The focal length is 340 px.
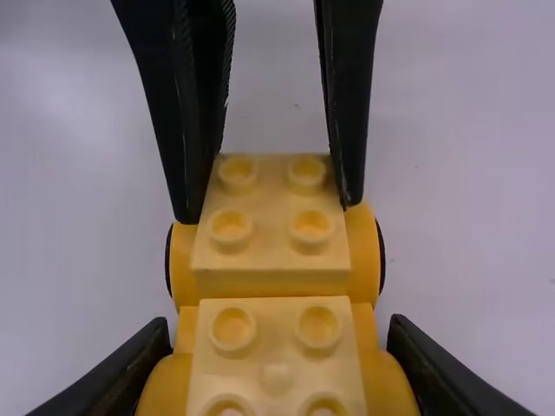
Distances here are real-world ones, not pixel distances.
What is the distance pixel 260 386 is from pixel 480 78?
0.210 metres

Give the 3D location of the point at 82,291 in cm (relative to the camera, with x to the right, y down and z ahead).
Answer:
(-6.8, 2.7, 11.6)

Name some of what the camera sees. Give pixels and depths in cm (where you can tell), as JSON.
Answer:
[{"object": "black wheel", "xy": [381, 256]}, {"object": "round studs", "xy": [311, 225], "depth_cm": 7.7}]

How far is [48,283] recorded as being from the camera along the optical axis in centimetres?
11.8

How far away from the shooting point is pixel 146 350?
7.6 centimetres

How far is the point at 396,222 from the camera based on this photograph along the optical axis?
13.3 centimetres

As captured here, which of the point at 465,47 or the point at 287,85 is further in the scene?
the point at 465,47

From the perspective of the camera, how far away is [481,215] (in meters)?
0.134

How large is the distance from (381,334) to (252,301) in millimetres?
55

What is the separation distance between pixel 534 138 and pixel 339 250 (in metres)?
0.149

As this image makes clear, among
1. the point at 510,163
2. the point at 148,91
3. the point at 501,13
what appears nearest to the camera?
the point at 148,91

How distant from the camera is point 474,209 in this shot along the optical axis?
0.447 ft

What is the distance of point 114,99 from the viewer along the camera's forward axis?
186mm

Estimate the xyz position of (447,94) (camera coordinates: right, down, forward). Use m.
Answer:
(0.093, -0.064, 0.185)

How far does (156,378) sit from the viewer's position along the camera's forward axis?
71 millimetres

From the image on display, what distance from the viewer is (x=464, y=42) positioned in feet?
0.721

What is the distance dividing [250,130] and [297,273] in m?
0.112

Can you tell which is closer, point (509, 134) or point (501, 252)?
point (501, 252)
